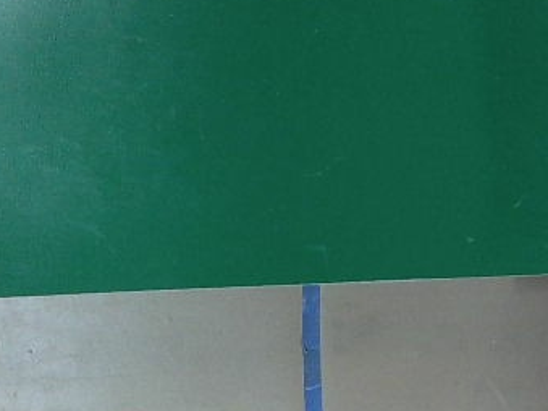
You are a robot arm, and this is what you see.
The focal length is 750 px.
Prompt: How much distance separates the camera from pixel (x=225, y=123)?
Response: Pixel (x=225, y=123) sits about 349 mm away.

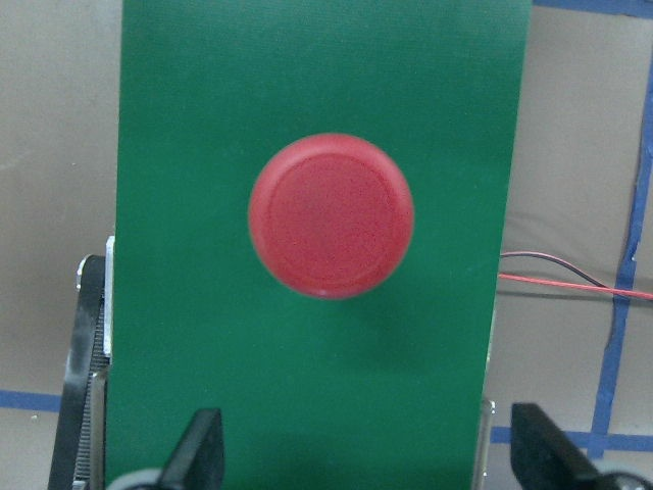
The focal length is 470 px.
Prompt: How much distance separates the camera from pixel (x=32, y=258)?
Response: Pixel (x=32, y=258) sits about 253 mm away.

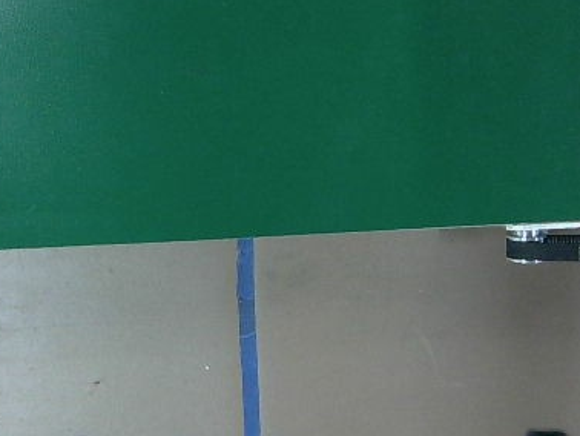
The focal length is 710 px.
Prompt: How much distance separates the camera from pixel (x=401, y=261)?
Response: Pixel (x=401, y=261) sits about 438 mm away.

